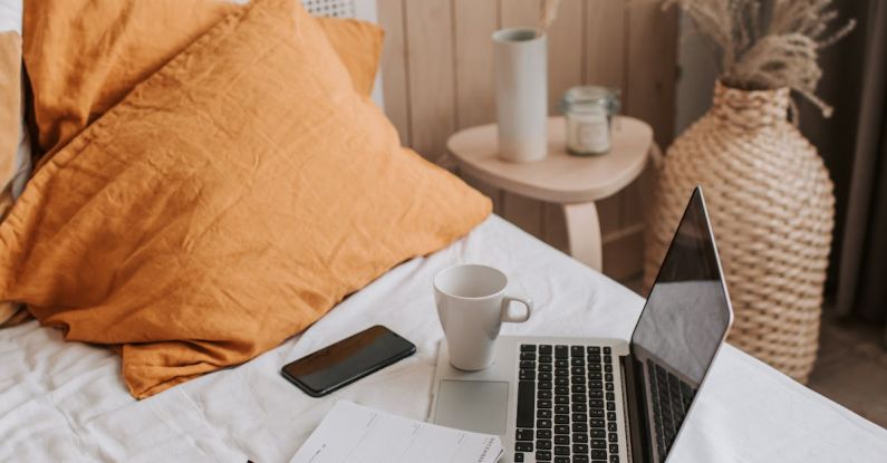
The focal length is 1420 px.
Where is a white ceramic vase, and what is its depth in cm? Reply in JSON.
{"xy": [521, 94], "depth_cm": 200.7}
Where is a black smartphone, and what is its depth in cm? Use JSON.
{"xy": [347, 360], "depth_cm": 156.2}
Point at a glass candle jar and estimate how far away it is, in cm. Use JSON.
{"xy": [589, 118], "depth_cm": 203.9}
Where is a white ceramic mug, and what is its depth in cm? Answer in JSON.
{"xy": [474, 312], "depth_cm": 150.6}
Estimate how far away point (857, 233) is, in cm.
229.8
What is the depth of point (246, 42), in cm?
171.9
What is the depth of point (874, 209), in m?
2.292
